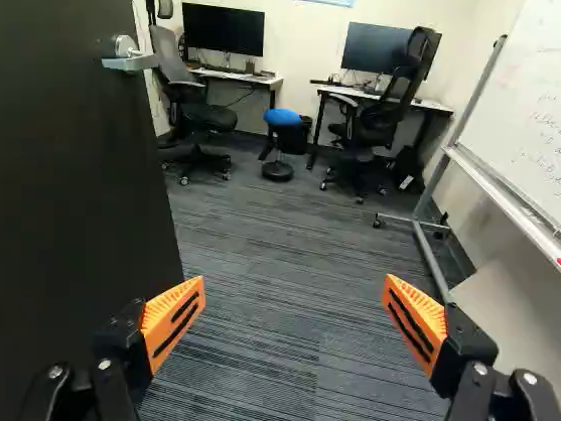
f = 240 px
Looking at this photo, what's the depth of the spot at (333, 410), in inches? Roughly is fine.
33 inches
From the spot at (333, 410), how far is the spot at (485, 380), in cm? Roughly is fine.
101 centimetres
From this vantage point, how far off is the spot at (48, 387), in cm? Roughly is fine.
9 centimetres
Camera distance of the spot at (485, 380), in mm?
91 millimetres
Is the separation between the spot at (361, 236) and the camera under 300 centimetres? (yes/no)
yes
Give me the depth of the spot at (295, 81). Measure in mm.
2742 millimetres
